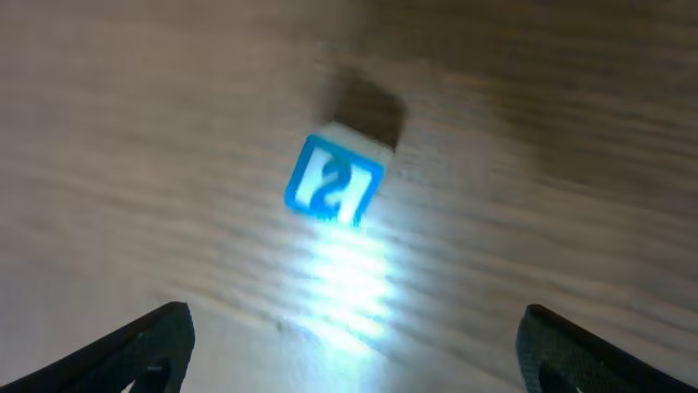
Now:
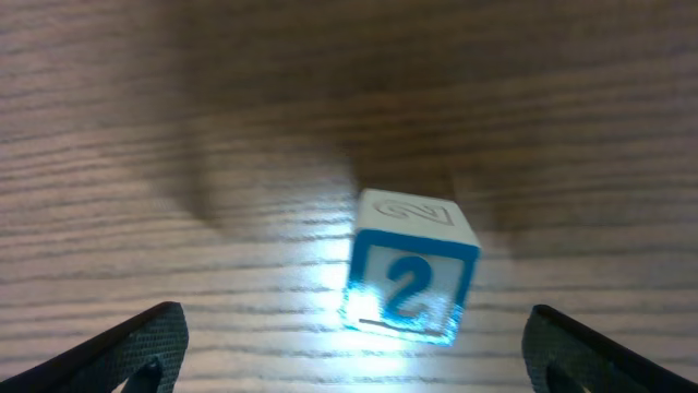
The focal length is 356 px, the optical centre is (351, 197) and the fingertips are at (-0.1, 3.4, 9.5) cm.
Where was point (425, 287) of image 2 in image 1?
[344, 186]
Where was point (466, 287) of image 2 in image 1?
[371, 194]
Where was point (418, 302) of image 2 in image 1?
[336, 196]
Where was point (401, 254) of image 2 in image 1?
[332, 158]
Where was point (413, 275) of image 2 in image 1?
[338, 175]
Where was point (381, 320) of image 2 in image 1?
[310, 204]
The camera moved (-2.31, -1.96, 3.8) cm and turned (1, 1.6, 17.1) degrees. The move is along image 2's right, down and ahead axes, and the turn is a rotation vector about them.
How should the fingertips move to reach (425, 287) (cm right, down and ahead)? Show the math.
In image 1: (344, 186)
Lens distortion: small
Corrected for the turn = (344, 186) rotated by (-1, -1.6, -17.1) degrees = (332, 196)
Disparity in x = 332 - 425 = -93 px
Pixels from centre = 332 - 351 = -19 px
Depth = (focal length * move right - pixels from centre * move ahead) / disparity = (356 * (-2.31) - (-19) * 3.8) / (-93) = (-822.36 - (-72.2)) / (-93) = -750.16 / (-93) = 8.1 cm
Right of the camera = (x - centre x) * depth / focal length = (425 - 351) * 8.1 / 356 = 1.7 cm
Down from the camera = (y - centre y) * depth / focal length = (287 - 197) * 8.1 / 356 = 2.0 cm
Offset = (right, down, depth) - fingertips = (1.7, 2.0, 8.1) - (-0.1, 3.4, 9.5) = (1.8, -1.4, -1.4) cm
Would the fingertips close on that exact spot? no
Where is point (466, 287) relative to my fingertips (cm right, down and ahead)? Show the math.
In image 1: (371, 194)
Lens distortion: small
Corrected for the turn = (371, 194) rotated by (-1, -1.6, -17.1) degrees = (360, 196)
Disparity in x = 360 - 466 = -106 px
Pixels from centre = 360 - 351 = 9 px
Depth = (focal length * move right - pixels from centre * move ahead) / disparity = (356 * (-2.31) - 9 * 3.8) / (-106) = (-822.36 - 34.2) / (-106) = -856.56 / (-106) = 8.1 cm
Right of the camera = (x - centre x) * depth / focal length = (466 - 351) * 8.1 / 356 = 2.6 cm
Down from the camera = (y - centre y) * depth / focal length = (287 - 197) * 8.1 / 356 = 2.0 cm
Offset = (right, down, depth) - fingertips = (2.6, 2.0, 8.1) - (-0.1, 3.4, 9.5) = (2.7, -1.4, -1.4) cm
Would the fingertips close on that exact spot? no
